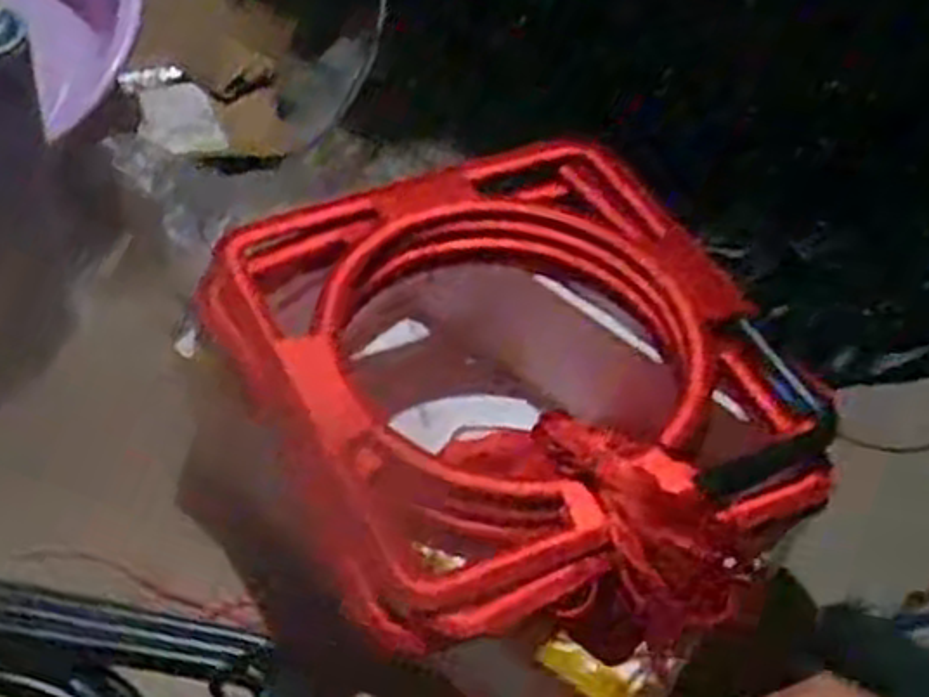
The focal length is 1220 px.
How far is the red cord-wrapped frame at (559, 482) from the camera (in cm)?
85.4
